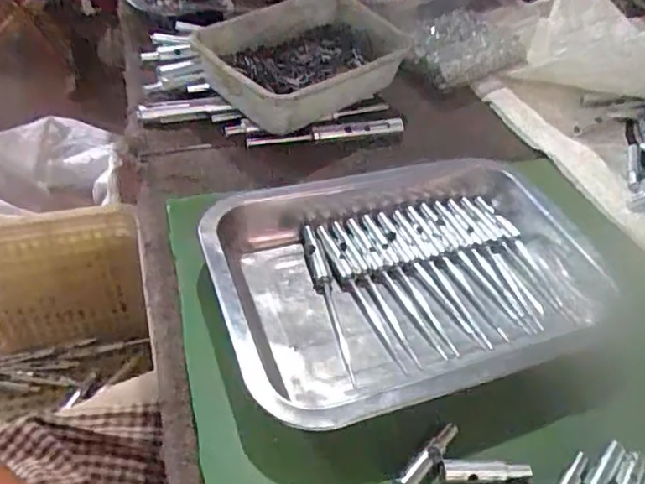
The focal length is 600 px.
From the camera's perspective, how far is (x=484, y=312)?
0.41 meters

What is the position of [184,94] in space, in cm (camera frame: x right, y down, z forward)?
(-13.1, -14.0, 57.0)

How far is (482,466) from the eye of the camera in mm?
325

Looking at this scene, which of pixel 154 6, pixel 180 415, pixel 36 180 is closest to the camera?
pixel 180 415

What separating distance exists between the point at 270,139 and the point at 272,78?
0.260 feet

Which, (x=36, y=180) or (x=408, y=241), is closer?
(x=408, y=241)

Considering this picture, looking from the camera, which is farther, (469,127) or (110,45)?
(110,45)

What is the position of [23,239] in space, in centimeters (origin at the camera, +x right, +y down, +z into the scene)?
(-42.4, -0.4, 86.2)

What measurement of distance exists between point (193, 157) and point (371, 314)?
22.3 centimetres

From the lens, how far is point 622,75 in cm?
58.0

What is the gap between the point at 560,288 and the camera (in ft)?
1.38

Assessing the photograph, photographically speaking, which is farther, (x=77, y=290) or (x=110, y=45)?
(x=110, y=45)

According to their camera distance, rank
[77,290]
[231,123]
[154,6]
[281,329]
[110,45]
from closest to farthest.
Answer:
[281,329] → [231,123] → [154,6] → [77,290] → [110,45]

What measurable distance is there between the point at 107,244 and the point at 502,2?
2.105 ft

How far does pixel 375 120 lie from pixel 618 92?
27.3 centimetres

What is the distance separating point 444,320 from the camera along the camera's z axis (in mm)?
400

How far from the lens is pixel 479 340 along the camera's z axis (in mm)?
393

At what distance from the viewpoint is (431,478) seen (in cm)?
32.9

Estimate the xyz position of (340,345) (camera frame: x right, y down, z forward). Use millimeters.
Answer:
(12, 66, 381)

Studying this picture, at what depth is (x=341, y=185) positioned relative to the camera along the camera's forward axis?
17.75 inches

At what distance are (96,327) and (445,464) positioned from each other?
0.83 meters

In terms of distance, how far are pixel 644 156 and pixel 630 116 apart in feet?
0.27

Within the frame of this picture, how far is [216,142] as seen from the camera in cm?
53.0
